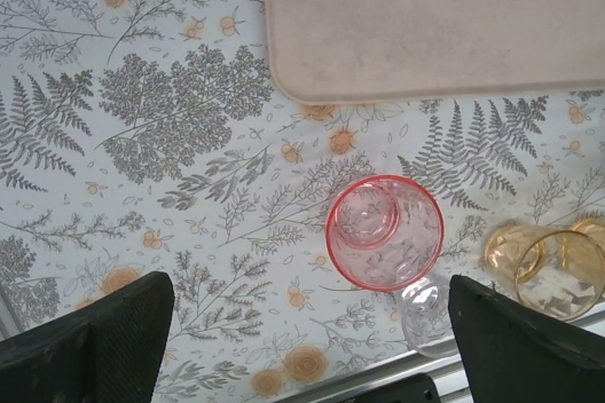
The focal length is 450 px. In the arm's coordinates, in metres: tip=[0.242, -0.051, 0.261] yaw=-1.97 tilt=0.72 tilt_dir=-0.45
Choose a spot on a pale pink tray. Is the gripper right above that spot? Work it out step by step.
Pale pink tray: at (371, 25)
Spot straight below the gripper: (300, 204)
Error right in the image ≈ 0.060 m
Error up in the image ≈ 0.150 m
Image right, in the arm's axes = (cos(yaw), sin(yaw)) = (cos(-1.97), sin(-1.97)) = (-0.389, -0.921)
Image up, in the arm's axes = (-sin(yaw), cos(yaw)) = (0.921, -0.389)
Move = error right × image right + error up × image up = 0.060 × (-0.389, -0.921) + 0.150 × (0.921, -0.389) = (0.115, -0.114) m
New position = tip + move = (0.242, -0.051) + (0.115, -0.114) = (0.357, -0.165) m
Length of the move = √(0.115² + (-0.114)²) = 0.162 m
Lined up (within 0.02 m)? 0.162 ≥ 0.02, so no
